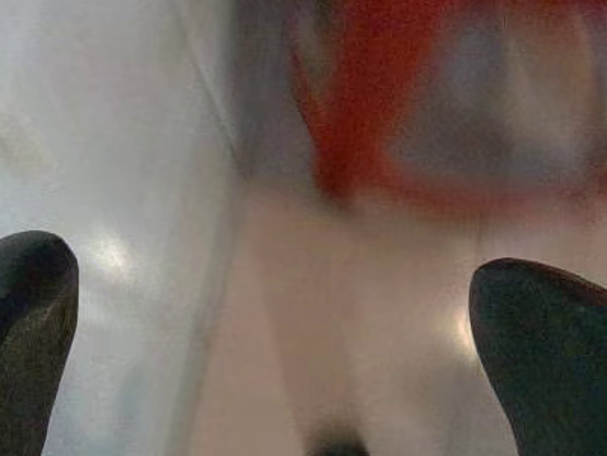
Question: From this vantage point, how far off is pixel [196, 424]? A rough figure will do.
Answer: ~66 cm

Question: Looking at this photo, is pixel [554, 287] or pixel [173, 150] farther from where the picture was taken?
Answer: Pixel [173, 150]

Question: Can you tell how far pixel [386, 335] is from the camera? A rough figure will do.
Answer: ~68 cm

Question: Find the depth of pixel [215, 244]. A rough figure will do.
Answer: ~59 cm

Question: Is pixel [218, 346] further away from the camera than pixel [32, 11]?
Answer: Yes

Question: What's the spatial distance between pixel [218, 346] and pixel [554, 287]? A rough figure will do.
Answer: ~61 cm

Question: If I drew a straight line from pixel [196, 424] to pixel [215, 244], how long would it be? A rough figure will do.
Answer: ~21 cm

